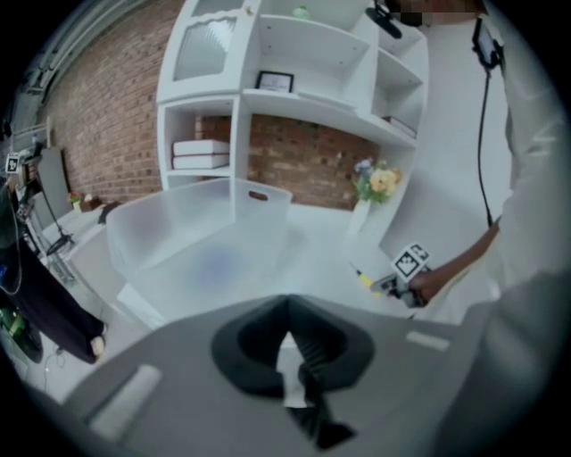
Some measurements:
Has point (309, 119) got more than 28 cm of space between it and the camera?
Yes.

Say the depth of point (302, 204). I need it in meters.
0.809 m.

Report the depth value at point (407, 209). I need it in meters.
0.720 m.

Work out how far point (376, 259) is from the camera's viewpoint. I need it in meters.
0.534 m.

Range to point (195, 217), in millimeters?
350 mm.

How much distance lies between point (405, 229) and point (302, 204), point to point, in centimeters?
72.4 cm.

